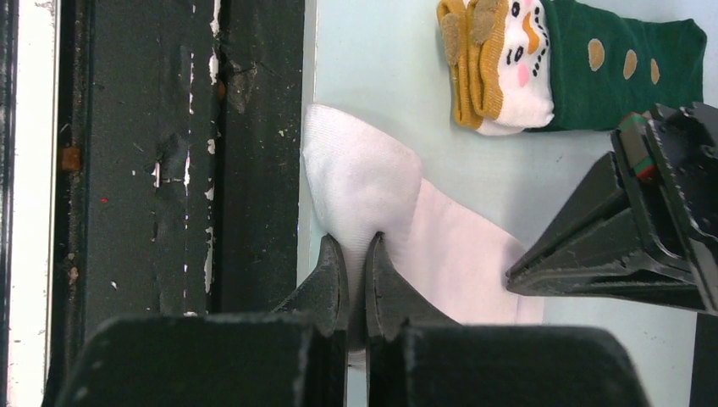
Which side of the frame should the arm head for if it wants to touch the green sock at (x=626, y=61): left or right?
right
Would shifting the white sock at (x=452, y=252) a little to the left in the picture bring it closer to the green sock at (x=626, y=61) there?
no
